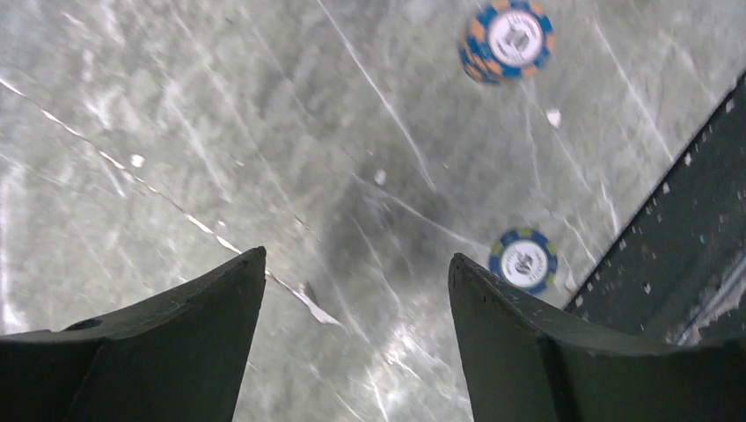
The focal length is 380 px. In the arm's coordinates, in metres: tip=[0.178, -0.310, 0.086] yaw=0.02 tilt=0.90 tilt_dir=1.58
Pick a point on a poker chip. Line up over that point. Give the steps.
Poker chip: pixel (524, 252)
Going straight down, the gripper lands at: (360, 244)
Offset right in the image: about 0.097 m
Offset up in the image: about -0.004 m
Image right, in the arm's axes = (cos(yaw), sin(yaw)) = (cos(0.02), sin(0.02)) = (1.000, 0.020)
Image up, in the arm's axes = (-sin(yaw), cos(yaw)) = (-0.020, 1.000)
Move = offset right * image right + offset up * image up = 0.097 * (1.000, 0.020) + (-0.004) * (-0.020, 1.000) = (0.097, -0.002) m
Target = tip + move = (0.178, -0.310) + (0.097, -0.002) = (0.275, -0.312) m
Distance to move = sqrt(0.097^2 + (-0.002)^2) = 0.097 m
Already lined up (within 0.02 m)? 0.097 >= 0.02, so no
